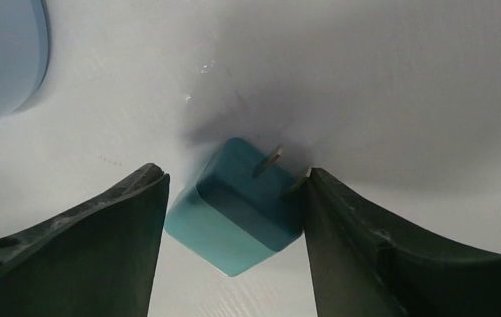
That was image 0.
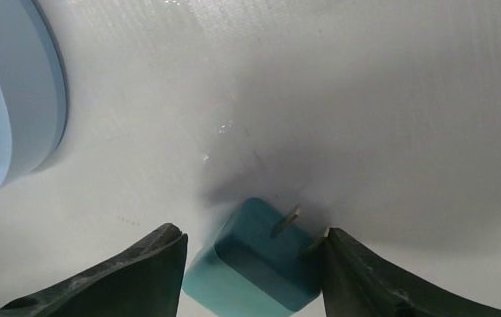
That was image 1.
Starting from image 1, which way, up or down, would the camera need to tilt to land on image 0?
down
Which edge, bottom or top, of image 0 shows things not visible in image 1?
bottom
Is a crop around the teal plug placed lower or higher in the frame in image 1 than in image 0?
lower
